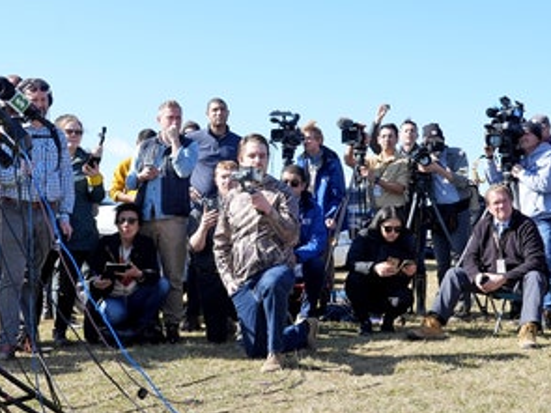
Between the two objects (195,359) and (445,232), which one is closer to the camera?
(195,359)

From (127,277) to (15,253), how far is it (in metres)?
1.05

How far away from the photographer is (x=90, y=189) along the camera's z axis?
7524mm

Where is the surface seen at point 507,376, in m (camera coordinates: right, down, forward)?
(1.22, 0.90, 5.19)

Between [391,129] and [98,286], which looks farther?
[391,129]

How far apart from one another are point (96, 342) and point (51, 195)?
1.27m

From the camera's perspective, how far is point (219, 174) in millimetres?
6387

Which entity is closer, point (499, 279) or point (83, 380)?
point (83, 380)

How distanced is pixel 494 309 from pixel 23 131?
18.2ft

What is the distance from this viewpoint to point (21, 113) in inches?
137

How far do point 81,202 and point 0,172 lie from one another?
1.78 meters

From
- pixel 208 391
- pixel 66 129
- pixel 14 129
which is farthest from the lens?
pixel 66 129

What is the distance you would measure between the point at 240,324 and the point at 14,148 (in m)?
2.83

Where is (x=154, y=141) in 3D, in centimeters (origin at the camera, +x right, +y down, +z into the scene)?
(-93, -50, 744)

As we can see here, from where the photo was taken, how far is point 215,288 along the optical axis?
271 inches

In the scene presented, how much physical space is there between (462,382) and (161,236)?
295 cm

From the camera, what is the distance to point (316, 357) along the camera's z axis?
5.89 metres

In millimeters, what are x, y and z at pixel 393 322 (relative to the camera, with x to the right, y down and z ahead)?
(875, 864, 7320)

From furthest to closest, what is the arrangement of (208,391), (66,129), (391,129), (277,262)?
(391,129) > (66,129) > (277,262) > (208,391)

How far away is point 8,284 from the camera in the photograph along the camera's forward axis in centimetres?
583

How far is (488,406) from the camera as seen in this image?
4.42 metres

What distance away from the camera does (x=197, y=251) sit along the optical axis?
274 inches

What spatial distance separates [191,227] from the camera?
25.4 ft
